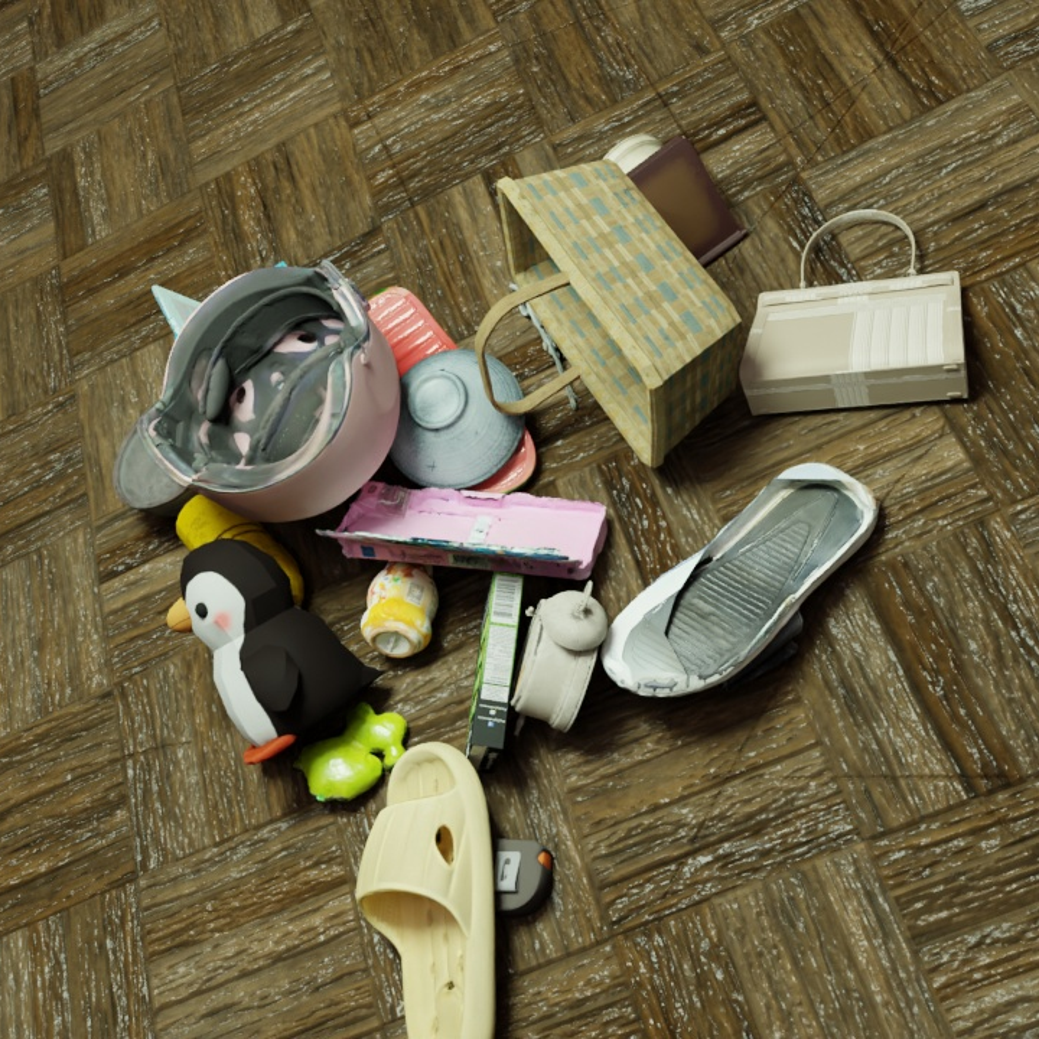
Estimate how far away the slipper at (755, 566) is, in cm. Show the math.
Edges: (624, 689), (862, 486)
Actual size parallel to the image plane: about 24.9 cm
Size in the image = sqrt((862 - 624)^2 + (689 - 486)^2) = 313 px
Focal length: about 1320 px
Distance from the camera = focal length * actual size / size in the image = 1320 * 24.9 / 313 = 105.0 cm
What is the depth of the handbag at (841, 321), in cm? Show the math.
Edges: (741, 361), (966, 361)
Actual size parallel to the image plane: about 19.4 cm
Size in the image = 966 - 741 = 225 px
Distance from the camera = focal length * actual size / size in the image = 1320 * 19.4 / 225 = 113.8 cm
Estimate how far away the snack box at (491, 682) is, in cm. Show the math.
Edges: (506, 573), (485, 766)
Actual size parallel to the image plane: about 16.1 cm
Size in the image = sqrt((506 - 485)^2 + (766 - 573)^2) = 194 px
Distance from the camera = focal length * actual size / size in the image = 1320 * 16.1 / 194 = 109.5 cm
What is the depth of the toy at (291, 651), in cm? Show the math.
Edges: (228, 539), (313, 740)
Actual size parallel to the image plane: about 18.8 cm
Size in the image = sqrt((313 - 228)^2 + (740 - 539)^2) = 218 px
Distance from the camera = focal length * actual size / size in the image = 1320 * 18.8 / 218 = 113.8 cm
